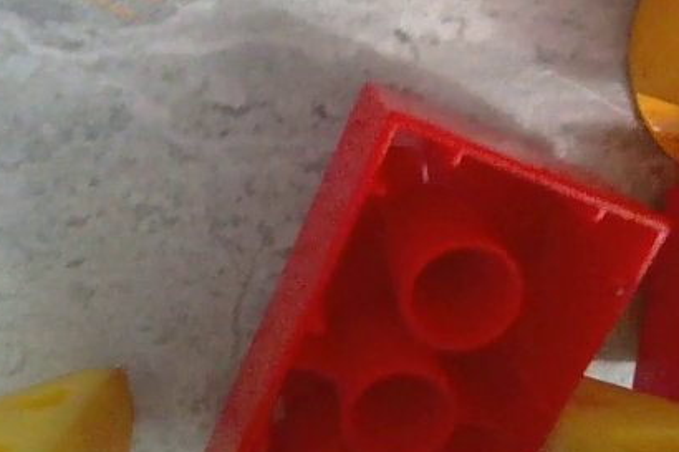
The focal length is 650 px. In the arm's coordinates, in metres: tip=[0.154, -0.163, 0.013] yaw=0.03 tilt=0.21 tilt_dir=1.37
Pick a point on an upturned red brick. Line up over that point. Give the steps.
Upturned red brick: pixel (428, 373)
Where the gripper would land: (312, 402)
Gap right in the picture ≈ 0.012 m
Gap up in the picture ≈ 0.018 m
Picture right, in the arm's axes = (cos(yaw), sin(yaw)) = (cos(0.03), sin(0.03)) = (1.000, 0.030)
Picture up, in the arm's axes = (-sin(yaw), cos(yaw)) = (-0.030, 1.000)
Move = gap right · picture right + gap up · picture up = 0.012 · (1.000, 0.030) + 0.018 · (-0.030, 1.000) = (0.011, 0.018) m
New position = tip + move = (0.154, -0.163) + (0.011, 0.018) = (0.165, -0.145) m
Length of the move = √(0.011² + 0.018²) = 0.021 m
Lined up to begin with (within 0.02 m)? 0.021 ≥ 0.02, so no
